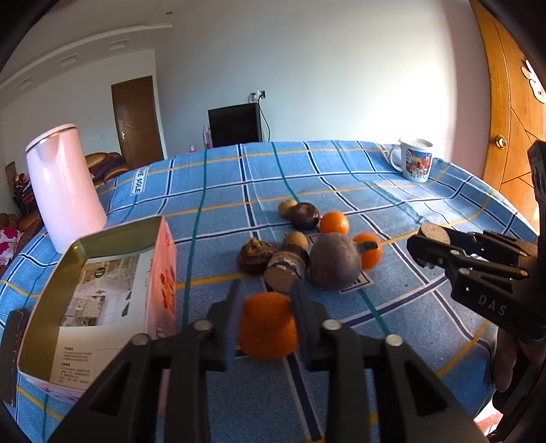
<question>For this photo, is the surface at (376,177) or the large dark round root @ (334,261) closer to the camera?</question>
<answer>The large dark round root @ (334,261).</answer>
<question>the depth at the open pink tin box @ (102,273)?</question>
<answer>20.0 centimetres.</answer>
<question>What's the z-distance of the surface at (182,117) from the camera?</question>
<answer>272.9 centimetres.</answer>
